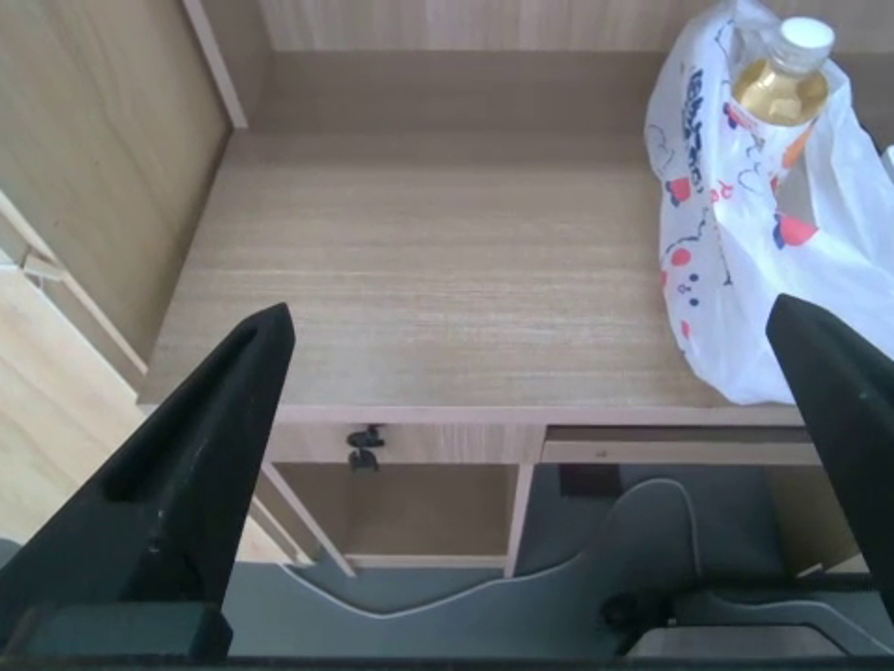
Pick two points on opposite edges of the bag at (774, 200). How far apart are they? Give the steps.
Actual size ≈ 15.7 cm
Edges: (662, 253), (875, 154)
Size in pixels = √((875 − 662)² + (253 − 154)²) = 235 px
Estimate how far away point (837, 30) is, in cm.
61.6
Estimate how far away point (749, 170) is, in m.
0.365
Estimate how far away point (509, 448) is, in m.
0.491
